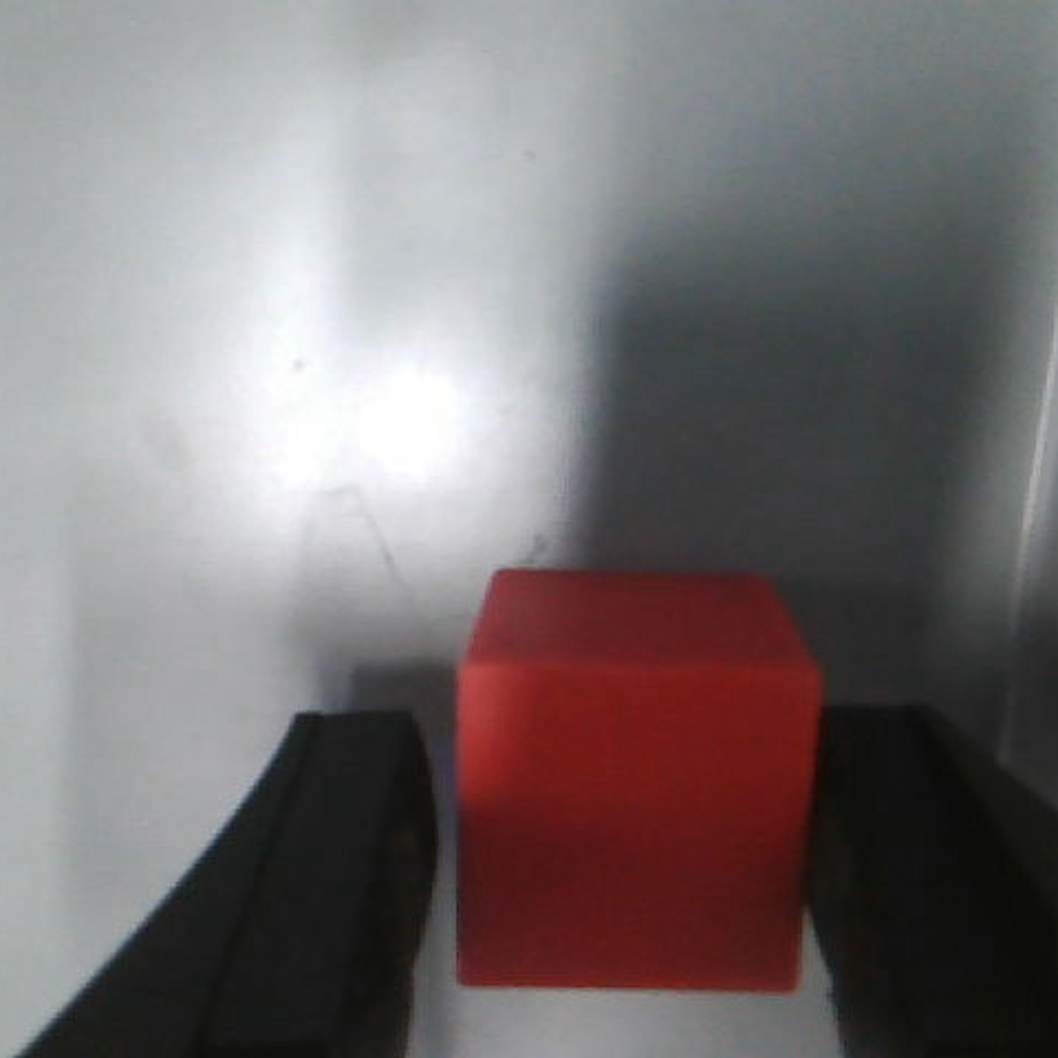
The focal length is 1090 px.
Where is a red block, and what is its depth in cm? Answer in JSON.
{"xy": [642, 706], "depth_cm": 10.5}
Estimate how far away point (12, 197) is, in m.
0.124
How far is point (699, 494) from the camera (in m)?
0.131
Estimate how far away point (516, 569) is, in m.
0.133
